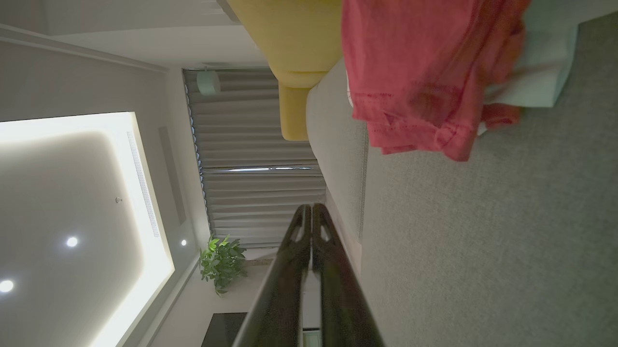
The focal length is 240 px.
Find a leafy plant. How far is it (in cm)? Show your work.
Pixel: (222, 258)
Edges: (202, 277), (240, 247)
Apparent size = sqrt((240 - 202)^2 + (277 - 247)^2) = 48 px
True size: about 68.2 cm
Distance from the camera = focal length * true size / apparent size = 240 * 68.2 / 48 = 341.0 cm
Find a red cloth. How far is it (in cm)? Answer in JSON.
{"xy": [430, 48], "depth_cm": 11.9}
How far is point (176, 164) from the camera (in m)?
3.602
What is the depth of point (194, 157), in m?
3.647
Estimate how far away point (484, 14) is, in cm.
9.2
